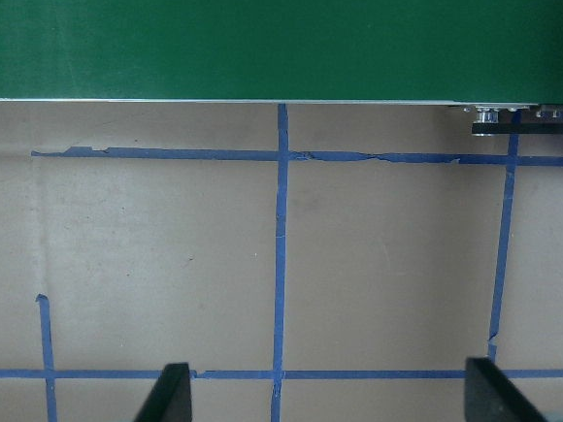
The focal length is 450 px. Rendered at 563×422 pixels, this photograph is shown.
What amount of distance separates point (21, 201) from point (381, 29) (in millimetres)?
385

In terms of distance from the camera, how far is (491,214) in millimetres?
475

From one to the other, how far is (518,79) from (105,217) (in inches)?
16.16

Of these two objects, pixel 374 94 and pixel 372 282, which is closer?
pixel 374 94

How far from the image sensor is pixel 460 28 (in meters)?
0.372

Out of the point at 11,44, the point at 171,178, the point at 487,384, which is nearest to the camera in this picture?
the point at 487,384

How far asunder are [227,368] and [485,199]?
0.333 meters

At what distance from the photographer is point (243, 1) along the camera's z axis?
14.45 inches

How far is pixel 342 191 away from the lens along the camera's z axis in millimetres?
468

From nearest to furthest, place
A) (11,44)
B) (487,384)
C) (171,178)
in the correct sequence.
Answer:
(487,384) < (11,44) < (171,178)

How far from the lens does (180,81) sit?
0.375 metres

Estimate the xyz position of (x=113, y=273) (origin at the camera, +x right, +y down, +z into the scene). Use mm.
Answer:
(-177, 65, 479)

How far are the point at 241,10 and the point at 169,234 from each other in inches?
9.10

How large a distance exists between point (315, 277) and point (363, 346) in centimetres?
9.7

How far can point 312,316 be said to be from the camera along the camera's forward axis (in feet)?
1.616

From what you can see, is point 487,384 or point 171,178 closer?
point 487,384

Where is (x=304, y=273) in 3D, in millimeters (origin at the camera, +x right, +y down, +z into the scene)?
(24, 66, 483)

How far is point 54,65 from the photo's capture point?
14.61 inches

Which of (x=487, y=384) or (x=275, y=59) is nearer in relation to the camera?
(x=487, y=384)

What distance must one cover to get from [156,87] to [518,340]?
463 millimetres

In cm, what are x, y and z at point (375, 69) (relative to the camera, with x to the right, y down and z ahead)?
(7.8, -11.9, 37.6)

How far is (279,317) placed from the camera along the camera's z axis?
492 mm

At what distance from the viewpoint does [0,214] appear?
0.465 m
